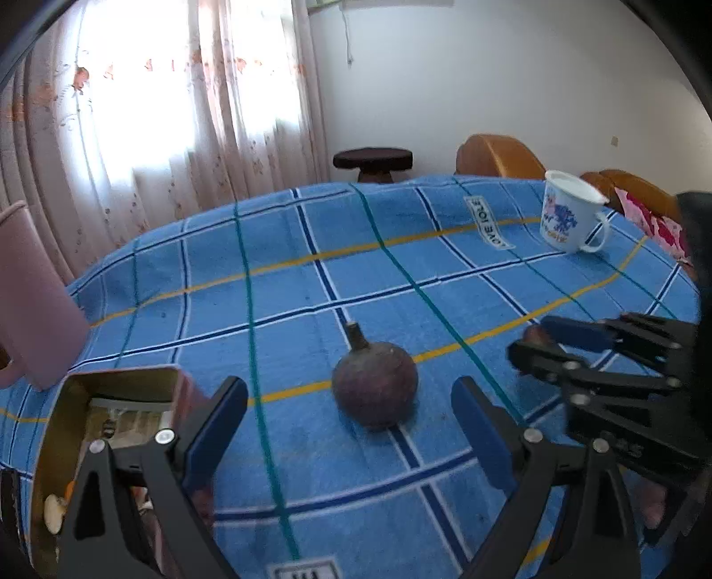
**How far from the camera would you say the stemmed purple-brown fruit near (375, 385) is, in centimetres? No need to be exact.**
13cm

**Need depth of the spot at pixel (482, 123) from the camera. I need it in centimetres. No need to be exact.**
173cm

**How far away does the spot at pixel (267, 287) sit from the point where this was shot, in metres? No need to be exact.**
0.27m

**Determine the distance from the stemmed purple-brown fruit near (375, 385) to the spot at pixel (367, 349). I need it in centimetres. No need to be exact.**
2cm

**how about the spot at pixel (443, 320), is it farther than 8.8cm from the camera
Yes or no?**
yes

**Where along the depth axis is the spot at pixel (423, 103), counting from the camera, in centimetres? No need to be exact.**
178cm

